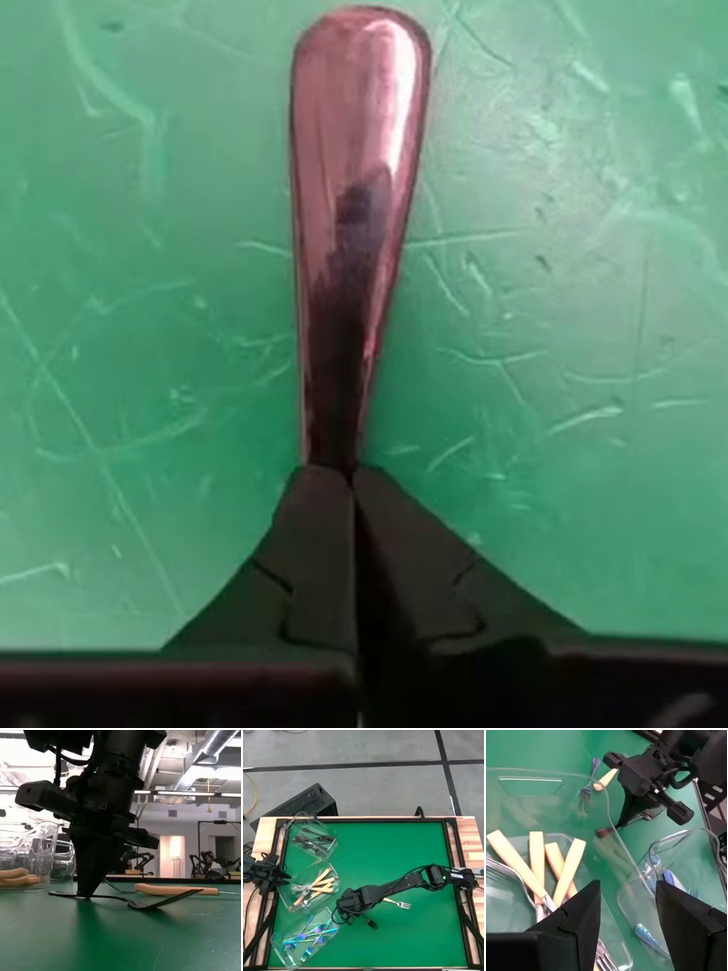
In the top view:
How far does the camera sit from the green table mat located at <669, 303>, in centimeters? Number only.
9.7
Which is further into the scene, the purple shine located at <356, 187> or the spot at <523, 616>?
purple shine located at <356, 187>
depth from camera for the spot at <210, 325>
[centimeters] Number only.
9.6
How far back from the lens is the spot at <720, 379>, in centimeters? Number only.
9.9
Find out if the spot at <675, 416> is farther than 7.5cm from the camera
Yes
